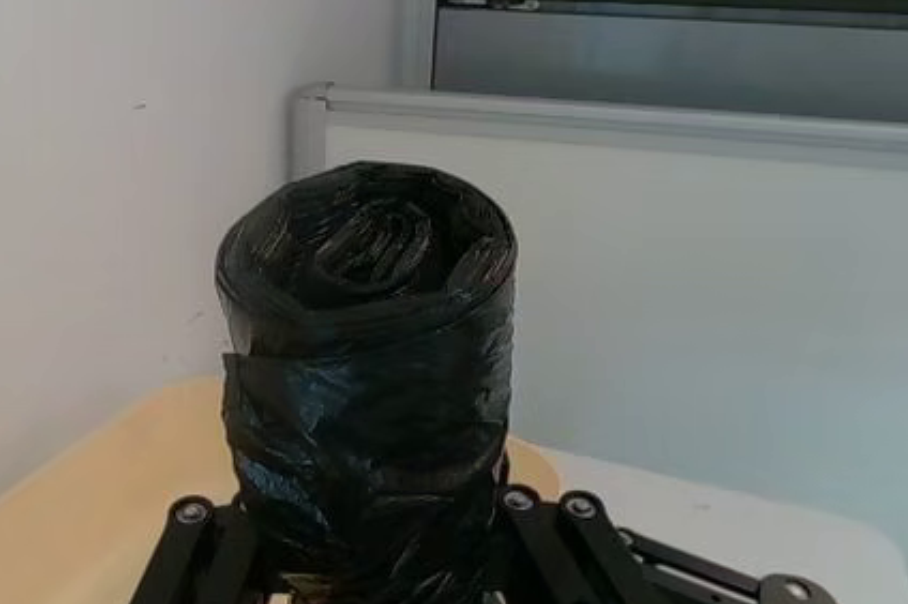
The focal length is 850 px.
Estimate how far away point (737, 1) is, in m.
0.97
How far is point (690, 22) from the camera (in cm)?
98.8
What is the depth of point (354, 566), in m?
0.14
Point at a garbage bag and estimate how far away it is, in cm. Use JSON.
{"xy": [384, 375], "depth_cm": 12.2}
